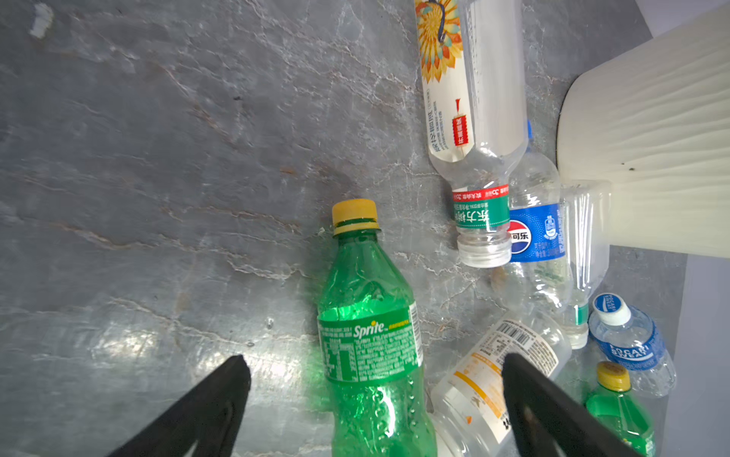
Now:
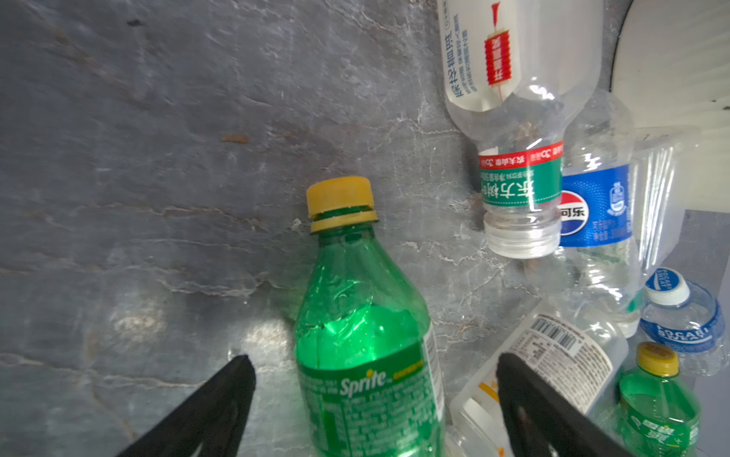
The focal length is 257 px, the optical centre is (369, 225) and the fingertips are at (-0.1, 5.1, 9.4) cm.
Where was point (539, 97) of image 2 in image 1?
[487, 155]
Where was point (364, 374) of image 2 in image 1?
[370, 323]
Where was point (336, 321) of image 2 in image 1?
[349, 300]
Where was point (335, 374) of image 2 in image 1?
[350, 323]
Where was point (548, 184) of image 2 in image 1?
[499, 213]
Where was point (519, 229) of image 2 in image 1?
[480, 245]
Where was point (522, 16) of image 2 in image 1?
[473, 108]
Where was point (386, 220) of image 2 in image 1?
[384, 234]
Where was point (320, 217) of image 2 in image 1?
[341, 224]
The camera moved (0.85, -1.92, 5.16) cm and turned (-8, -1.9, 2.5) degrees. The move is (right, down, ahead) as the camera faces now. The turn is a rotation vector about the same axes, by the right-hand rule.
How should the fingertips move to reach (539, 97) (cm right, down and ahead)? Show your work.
Same point in image 1: (487, 155)
Lens distortion: small
Without the rotation = (487, 155) rotated by (8, 1.9, -2.5) degrees = (500, 107)
Shift in x = 500 - 539 = -39 px
Pixels from centre = 500 - 369 = 131 px
Depth = (focal length * move right - pixels from centre * move ahead) / shift = (257 * 0.85 - 131 * 5.16) / (-39) = (218.45 - 675.96) / (-39) = -457.51 / (-39) = 11.7 cm
Right of the camera: about 7.8 cm
Down from the camera: about -5.4 cm
Offset = (right, down, depth) - fingertips = (7.8, -5.4, 11.7) - (-0.1, 5.1, 9.4) = (7.9, -10.5, 2.3) cm
If I closed now, would that point be between the fingertips? no
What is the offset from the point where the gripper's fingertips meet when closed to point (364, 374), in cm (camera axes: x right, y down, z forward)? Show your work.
Same point in image 1: (370, 323)
Lens distortion: small
Without the rotation = (370, 323) rotated by (8, 1.9, -2.5) degrees = (382, 283)
Shift in y = 283 - 374 = -91 px
Pixels from centre = 283 - 225 = 58 px
Depth = (focal length * move down - pixels from centre * move ahead) / shift = (257 * (-1.92) - 58 * 5.16) / (-91) = (-493.44 - 299.28) / (-91) = -792.72 / (-91) = 8.7 cm
Right of the camera: about -0.2 cm
Down from the camera: about 4.7 cm
Offset = (right, down, depth) - fingertips = (-0.2, 4.7, 8.7) - (-0.1, 5.1, 9.4) = (-0.1, -0.4, -0.7) cm
If I closed now, would that point be between the fingertips? yes
